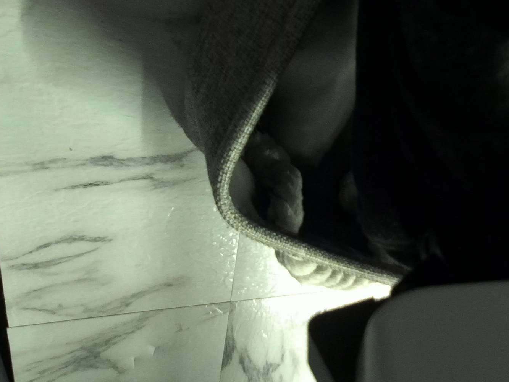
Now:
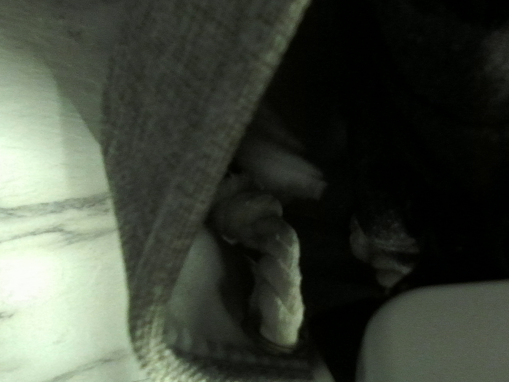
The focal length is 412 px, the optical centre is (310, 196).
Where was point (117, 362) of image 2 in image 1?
[176, 287]
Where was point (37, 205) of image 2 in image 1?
[139, 158]
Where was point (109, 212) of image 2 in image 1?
[183, 166]
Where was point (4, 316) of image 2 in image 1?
[106, 240]
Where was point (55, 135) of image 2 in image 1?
[156, 109]
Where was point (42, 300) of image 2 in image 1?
[132, 230]
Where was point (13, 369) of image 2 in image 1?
[106, 284]
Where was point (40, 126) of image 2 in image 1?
[148, 102]
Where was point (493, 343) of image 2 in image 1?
on the gripper
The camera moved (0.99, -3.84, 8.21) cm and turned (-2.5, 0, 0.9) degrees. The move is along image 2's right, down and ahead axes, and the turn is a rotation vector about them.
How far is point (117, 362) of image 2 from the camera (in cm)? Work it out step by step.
In image 1: (176, 287)
Lens distortion: small
Without the rotation = (176, 287) rotated by (2.5, 0, -0.9) degrees = (178, 270)
Disparity in y = 270 - 362 = -92 px
Pixels from centre = 270 - 196 = 74 px
Depth = (focal length * move down - pixels from centre * move ahead) / disparity = (412 * (-3.84) - 74 * 8.21) / (-92) = (-1582.08 - 607.54) / (-92) = -2189.62 / (-92) = 23.8 cm
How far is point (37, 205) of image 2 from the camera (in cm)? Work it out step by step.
In image 1: (139, 158)
Lens distortion: small
Without the rotation = (139, 158) rotated by (2.5, 0, -0.9) degrees = (137, 142)
Disparity in x = 137 - 37 = 100 px
Pixels from centre = 137 - 310 = -173 px
Depth = (focal length * move right - pixels from centre * move ahead) / disparity = (412 * 0.99 - (-173) * 8.21) / 100 = (407.88 - (-1420.33)) / 100 = 1828.21 / 100 = 18.3 cm
